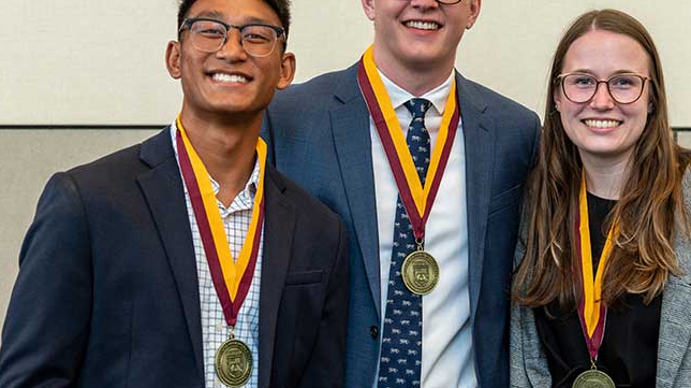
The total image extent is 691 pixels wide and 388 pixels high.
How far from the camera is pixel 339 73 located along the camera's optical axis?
288 centimetres

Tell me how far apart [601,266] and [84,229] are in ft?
3.83

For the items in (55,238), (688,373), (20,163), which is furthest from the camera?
(20,163)

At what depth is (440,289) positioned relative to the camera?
2618 millimetres

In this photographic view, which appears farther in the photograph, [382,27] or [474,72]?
[474,72]

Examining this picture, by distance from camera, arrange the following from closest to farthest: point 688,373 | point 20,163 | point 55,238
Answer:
point 55,238, point 688,373, point 20,163

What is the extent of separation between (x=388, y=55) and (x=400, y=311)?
25.4 inches

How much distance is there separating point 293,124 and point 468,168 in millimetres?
455

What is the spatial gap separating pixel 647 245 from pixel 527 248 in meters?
0.32

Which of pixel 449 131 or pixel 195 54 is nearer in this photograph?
pixel 195 54

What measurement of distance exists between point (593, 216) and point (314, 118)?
73cm

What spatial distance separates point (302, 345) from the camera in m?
2.31

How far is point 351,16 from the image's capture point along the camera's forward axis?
13.7 feet

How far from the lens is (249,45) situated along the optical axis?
231 cm

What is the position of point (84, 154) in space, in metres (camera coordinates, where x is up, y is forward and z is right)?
(0.15, 4.17, -0.98)

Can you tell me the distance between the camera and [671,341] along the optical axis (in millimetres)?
2440

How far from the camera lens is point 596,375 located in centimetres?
247

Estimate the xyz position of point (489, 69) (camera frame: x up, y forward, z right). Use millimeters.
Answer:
(491, 4310, 569)

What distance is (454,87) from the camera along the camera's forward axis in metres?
2.82

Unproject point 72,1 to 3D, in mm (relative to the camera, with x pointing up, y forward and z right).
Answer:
(713, 4132, -1012)

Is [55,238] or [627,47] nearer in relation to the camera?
[55,238]

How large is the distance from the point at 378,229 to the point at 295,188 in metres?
0.26

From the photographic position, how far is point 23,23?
13.5 feet
